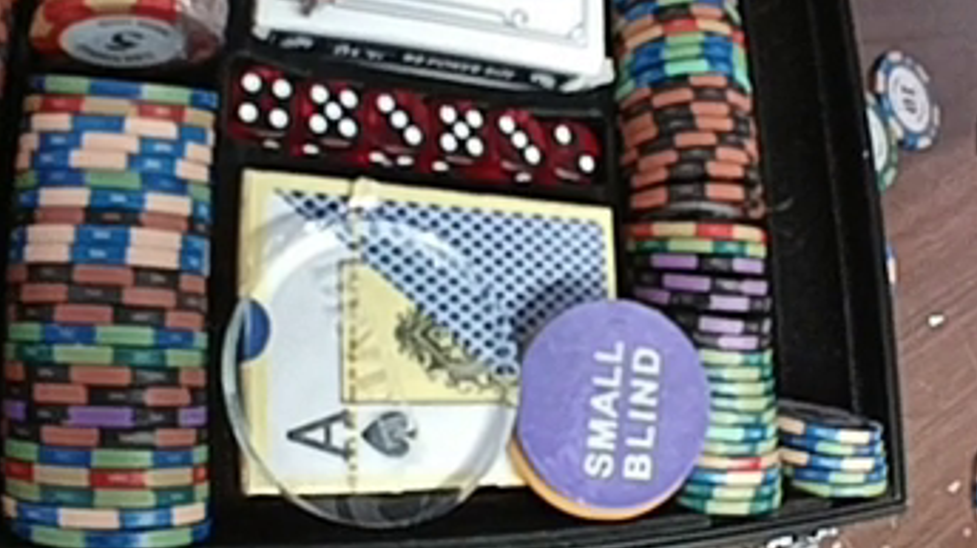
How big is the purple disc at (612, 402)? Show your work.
Actual span ≈ 4.8 cm
Endpoints: (612, 302), (612, 518)
Apparent span = 518 − 302 = 216 px
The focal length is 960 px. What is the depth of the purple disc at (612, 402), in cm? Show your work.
Depth = focal length × actual span ÷ apparent span = 960 × 4.8 ÷ 216 = 21.3 cm
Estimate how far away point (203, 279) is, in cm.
16.8
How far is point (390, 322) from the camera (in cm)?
19.2
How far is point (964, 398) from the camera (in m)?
0.350
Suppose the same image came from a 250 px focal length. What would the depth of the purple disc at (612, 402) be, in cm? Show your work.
Depth = focal length × actual span ÷ apparent span = 250 × 4.8 ÷ 216 = 5.6 cm
